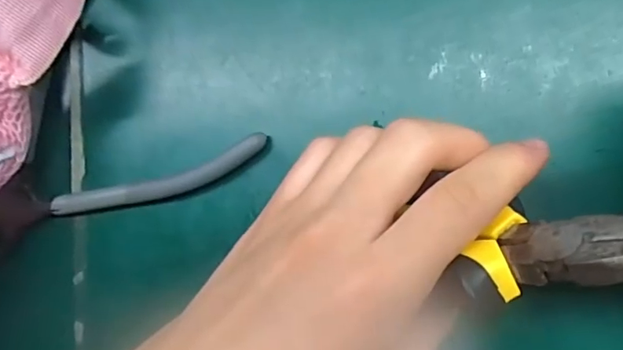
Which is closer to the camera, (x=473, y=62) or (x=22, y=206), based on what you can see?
(x=473, y=62)

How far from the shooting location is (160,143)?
0.799 ft

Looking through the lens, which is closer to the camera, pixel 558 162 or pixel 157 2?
pixel 558 162

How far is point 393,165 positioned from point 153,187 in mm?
132

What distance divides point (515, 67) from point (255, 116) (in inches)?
4.75

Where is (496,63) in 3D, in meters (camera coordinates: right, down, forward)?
(0.083, -0.050, 0.209)

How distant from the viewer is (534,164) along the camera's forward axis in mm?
153

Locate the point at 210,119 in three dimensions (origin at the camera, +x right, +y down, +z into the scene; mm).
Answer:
(-47, -27, 239)

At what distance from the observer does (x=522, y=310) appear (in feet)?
0.688

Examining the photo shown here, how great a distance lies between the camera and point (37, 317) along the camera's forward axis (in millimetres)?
283

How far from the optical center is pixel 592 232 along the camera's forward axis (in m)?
0.128

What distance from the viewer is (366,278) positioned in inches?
5.38

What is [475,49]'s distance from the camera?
0.693 ft

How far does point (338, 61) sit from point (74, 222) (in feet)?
0.484

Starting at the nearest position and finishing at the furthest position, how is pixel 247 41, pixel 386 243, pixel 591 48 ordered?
pixel 386 243
pixel 591 48
pixel 247 41

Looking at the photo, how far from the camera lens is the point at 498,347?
0.211 meters

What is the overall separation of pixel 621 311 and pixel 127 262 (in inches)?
8.90

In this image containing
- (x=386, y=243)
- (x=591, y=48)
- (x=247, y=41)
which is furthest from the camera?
(x=247, y=41)

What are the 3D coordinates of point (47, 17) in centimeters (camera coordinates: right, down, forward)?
(-10.6, -6.4, 20.9)

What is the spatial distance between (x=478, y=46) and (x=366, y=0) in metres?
0.055

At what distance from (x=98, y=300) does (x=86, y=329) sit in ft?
0.050

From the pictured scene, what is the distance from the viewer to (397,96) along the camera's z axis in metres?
0.219
